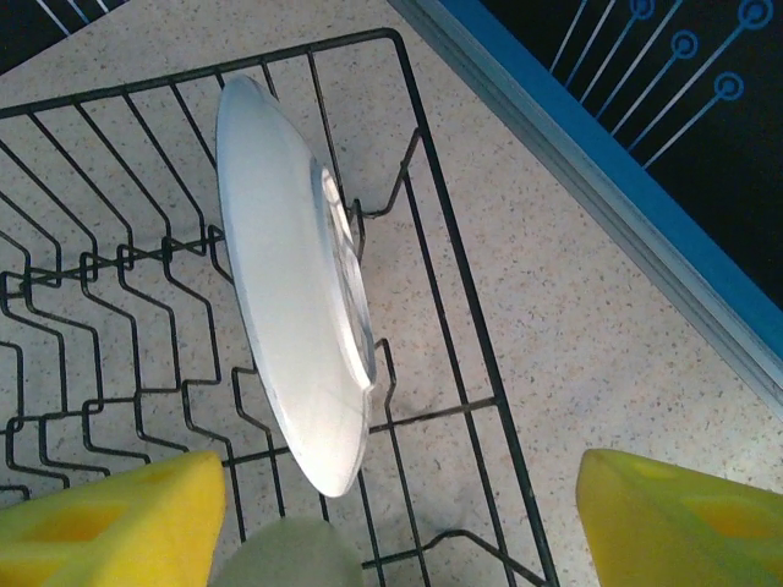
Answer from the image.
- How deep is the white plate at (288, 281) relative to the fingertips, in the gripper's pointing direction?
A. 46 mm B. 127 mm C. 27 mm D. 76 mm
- D.
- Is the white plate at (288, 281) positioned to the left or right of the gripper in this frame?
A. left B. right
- A.
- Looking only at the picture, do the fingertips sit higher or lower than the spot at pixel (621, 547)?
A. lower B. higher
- B.
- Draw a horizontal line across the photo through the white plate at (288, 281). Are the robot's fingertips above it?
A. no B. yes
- A.
